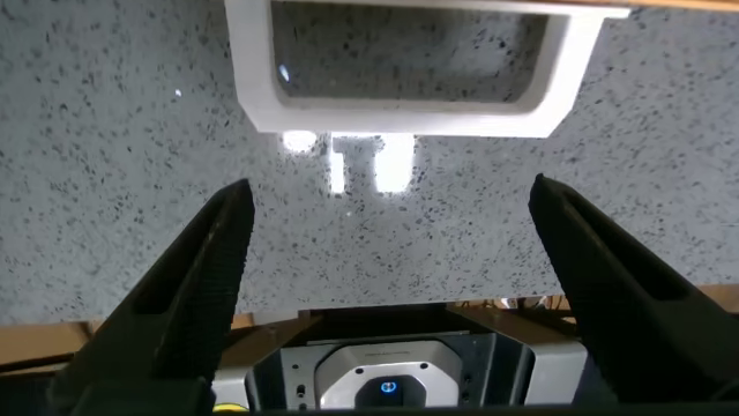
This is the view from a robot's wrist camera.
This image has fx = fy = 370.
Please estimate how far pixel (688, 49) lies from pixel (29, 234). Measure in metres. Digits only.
0.371
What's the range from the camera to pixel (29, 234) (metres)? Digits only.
0.210
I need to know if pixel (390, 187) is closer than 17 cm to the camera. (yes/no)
No.
